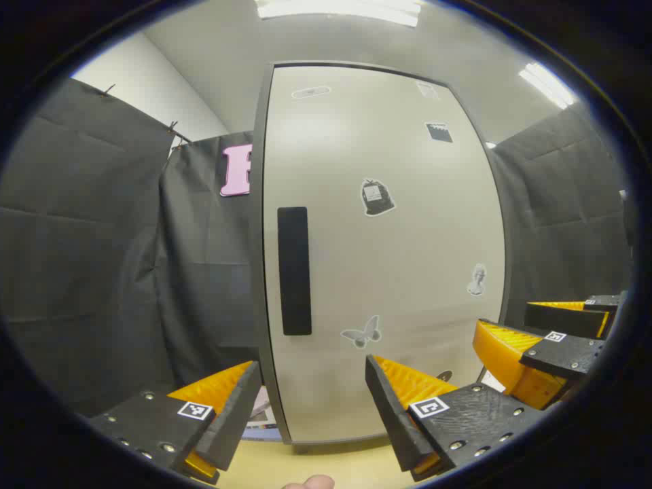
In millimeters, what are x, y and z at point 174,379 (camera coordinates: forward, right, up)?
(639, -690, -726)

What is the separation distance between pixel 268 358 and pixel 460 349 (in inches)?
11.72

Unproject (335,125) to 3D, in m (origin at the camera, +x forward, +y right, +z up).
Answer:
(0.265, 0.018, 0.191)

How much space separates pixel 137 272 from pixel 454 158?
3.543 ft

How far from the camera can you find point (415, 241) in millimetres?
263

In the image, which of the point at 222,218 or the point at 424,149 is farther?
the point at 222,218

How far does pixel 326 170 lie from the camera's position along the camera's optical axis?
10.21 inches

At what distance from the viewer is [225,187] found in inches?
36.60

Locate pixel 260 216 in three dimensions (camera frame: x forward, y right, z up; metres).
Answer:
(0.251, -0.079, 0.039)

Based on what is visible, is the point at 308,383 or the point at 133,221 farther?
the point at 133,221

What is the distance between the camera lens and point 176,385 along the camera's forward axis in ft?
2.060

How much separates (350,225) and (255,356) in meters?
0.825

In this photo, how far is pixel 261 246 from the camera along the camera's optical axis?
0.250 m

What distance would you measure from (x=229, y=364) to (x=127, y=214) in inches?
34.01

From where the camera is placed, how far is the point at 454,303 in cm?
26.3

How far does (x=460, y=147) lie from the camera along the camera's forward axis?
0.279 m

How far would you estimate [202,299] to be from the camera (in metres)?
0.780

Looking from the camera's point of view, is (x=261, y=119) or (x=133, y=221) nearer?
(x=261, y=119)

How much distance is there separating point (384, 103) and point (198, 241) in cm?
89.7

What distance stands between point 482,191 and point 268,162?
0.331 metres

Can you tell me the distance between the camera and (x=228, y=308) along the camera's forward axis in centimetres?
79.6
